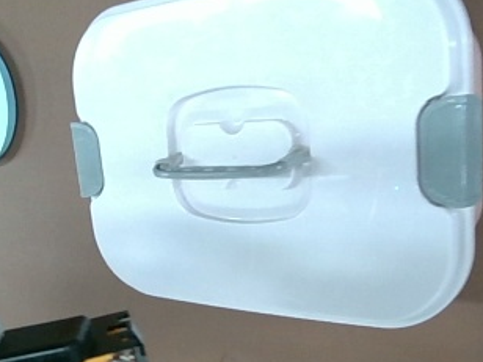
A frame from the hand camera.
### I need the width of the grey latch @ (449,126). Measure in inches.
roughly 1.4 inches

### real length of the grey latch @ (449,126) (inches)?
roughly 2.5 inches

